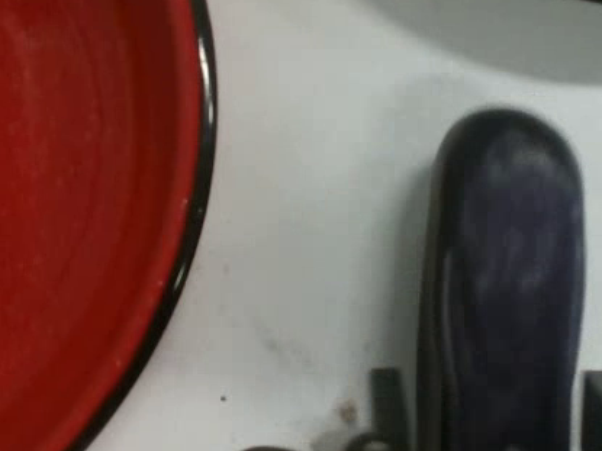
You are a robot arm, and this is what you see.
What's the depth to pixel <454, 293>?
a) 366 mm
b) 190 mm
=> b
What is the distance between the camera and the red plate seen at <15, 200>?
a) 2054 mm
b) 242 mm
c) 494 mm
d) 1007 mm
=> b
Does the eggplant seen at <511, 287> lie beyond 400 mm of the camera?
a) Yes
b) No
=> b
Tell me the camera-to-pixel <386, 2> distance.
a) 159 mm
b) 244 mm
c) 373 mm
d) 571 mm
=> b
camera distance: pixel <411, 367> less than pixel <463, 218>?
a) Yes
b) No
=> b
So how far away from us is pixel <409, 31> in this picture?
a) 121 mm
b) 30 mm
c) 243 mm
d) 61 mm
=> c
